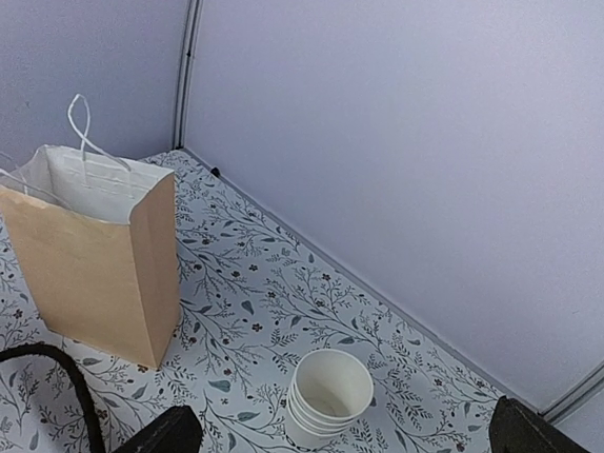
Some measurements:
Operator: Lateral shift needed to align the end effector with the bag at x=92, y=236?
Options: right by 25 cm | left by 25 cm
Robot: left by 25 cm
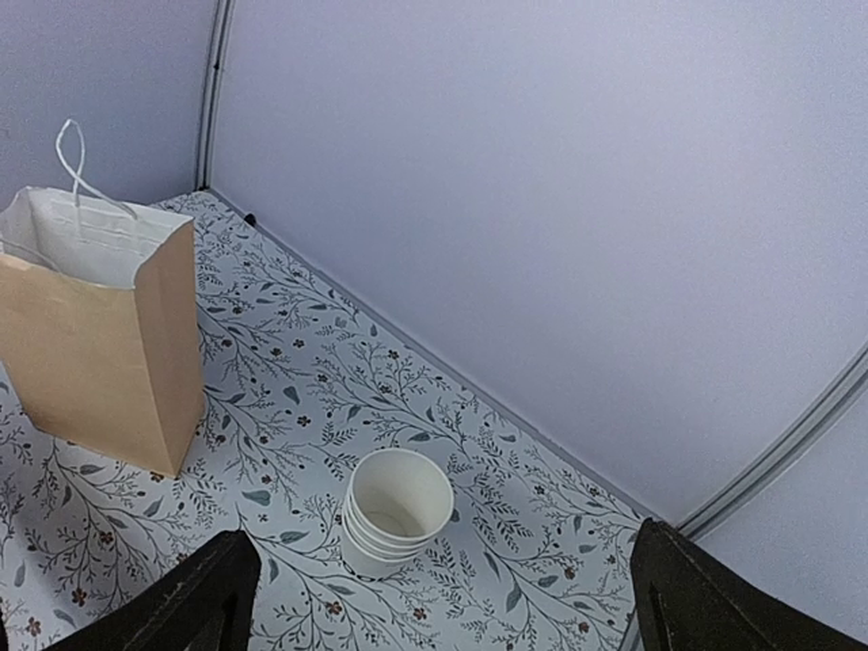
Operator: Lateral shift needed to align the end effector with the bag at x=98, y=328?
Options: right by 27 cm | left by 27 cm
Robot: left by 27 cm
